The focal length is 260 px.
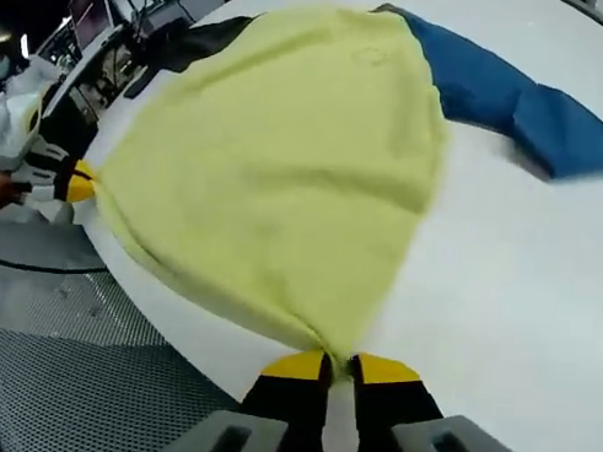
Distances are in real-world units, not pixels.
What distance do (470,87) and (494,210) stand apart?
0.368ft

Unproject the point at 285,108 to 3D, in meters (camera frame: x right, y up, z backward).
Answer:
(-0.015, 0.095, -0.196)

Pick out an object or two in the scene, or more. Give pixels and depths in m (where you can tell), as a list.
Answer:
- blue cloth (518, 107): 0.128 m
- white table (567, 296)

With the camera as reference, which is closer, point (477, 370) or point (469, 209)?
point (477, 370)

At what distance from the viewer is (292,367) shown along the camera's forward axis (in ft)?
0.301

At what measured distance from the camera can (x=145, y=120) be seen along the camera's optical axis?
268mm

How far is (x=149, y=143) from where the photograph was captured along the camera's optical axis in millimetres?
244

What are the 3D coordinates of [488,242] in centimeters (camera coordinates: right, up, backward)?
(10.3, -0.9, -11.7)

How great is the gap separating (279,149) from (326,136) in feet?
0.111

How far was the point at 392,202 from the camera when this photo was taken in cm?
14.1

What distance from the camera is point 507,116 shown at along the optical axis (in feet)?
0.455

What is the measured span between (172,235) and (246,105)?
0.423 ft

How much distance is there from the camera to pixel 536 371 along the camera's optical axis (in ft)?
0.260

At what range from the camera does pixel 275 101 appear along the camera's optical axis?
20.4 centimetres

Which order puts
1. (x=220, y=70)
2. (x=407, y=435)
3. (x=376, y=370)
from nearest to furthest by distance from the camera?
(x=407, y=435), (x=376, y=370), (x=220, y=70)

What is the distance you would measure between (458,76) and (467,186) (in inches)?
4.39

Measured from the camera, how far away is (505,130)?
0.139 m

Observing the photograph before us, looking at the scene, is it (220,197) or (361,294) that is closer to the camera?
(361,294)
